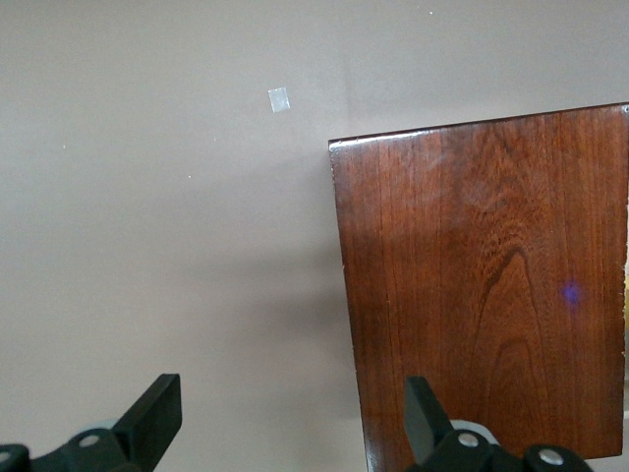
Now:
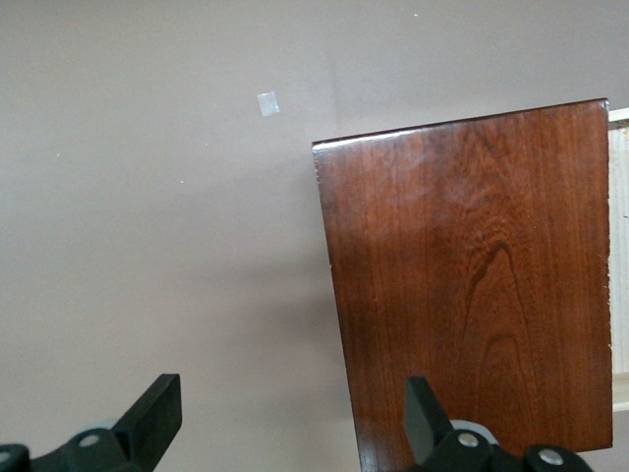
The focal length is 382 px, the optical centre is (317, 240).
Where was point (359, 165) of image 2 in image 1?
[375, 165]
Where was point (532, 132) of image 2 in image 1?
[552, 135]
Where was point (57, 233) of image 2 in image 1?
[62, 226]
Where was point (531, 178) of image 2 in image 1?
[549, 182]
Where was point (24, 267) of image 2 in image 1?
[27, 260]
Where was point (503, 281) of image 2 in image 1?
[518, 286]
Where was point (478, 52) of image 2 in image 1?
[493, 52]
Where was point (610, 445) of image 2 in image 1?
[620, 453]
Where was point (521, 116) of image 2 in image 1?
[542, 119]
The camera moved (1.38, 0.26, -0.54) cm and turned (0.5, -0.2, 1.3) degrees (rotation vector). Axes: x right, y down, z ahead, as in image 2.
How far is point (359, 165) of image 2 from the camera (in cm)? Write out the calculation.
Match in image 1: (375, 165)
Lens distortion: small
Without the rotation = (375, 165) rotated by (-0.5, 0.2, -1.3) degrees = (375, 167)
Shift in x = 375 − 359 = 16 px
Pixels from centre = 375 − 317 = 58 px
Depth = (focal length × move right − pixels from centre × move ahead) / shift = (382 × 1.38 − 58 × (-0.54)) / 16 = (527.16 − (-31.32)) / 16 = 558.48 / 16 = 34.9 cm
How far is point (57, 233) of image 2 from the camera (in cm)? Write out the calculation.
Match in image 1: (62, 226)
Lens distortion: small
Without the rotation = (62, 226) rotated by (-0.5, 0.2, -1.3) degrees = (64, 235)
Shift in x = 64 − 57 = 7 px, too small to triangulate
Depth by eye ≈ 57.1 cm
